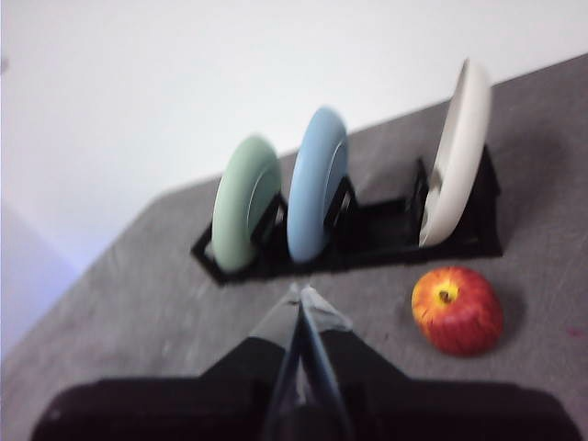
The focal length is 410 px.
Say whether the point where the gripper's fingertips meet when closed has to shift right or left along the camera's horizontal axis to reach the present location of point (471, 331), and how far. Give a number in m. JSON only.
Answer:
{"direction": "right", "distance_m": 0.133}

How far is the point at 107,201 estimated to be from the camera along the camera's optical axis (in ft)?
3.901

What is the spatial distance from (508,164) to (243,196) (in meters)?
0.336

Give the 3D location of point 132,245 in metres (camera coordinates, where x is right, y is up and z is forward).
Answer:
(-0.383, -0.060, 0.943)

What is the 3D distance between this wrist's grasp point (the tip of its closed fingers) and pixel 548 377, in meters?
0.276

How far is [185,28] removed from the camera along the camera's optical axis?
0.814 metres

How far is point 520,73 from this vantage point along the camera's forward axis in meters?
0.689

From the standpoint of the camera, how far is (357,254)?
0.502 metres

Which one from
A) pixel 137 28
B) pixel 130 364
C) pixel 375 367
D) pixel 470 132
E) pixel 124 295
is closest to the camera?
pixel 375 367

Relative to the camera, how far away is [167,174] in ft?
3.514

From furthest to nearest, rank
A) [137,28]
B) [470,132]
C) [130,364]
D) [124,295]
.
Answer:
1. [137,28]
2. [124,295]
3. [130,364]
4. [470,132]

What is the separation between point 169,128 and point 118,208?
13.91 inches

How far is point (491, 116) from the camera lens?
0.631 m

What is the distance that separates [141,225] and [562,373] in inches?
36.91

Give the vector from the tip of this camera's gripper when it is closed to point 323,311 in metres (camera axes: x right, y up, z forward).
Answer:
(0.007, -0.001, -0.016)

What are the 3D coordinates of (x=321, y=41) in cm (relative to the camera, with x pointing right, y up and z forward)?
(3.6, 32.1, 75.2)

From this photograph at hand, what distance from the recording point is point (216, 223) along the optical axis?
0.492m

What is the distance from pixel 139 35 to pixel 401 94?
0.543 meters

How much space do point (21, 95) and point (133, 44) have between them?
38.2 centimetres

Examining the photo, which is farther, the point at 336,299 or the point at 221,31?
the point at 221,31

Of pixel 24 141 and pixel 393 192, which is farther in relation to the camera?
pixel 24 141

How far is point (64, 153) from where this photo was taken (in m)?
1.114

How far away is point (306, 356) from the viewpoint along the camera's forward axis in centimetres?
11.1

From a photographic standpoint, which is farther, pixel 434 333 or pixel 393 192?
pixel 393 192

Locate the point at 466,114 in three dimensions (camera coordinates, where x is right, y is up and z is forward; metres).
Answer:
(0.135, 0.086, 0.341)

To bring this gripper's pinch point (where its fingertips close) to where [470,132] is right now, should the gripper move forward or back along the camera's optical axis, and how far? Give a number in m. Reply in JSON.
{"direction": "forward", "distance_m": 0.210}

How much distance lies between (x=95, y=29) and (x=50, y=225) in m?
0.679
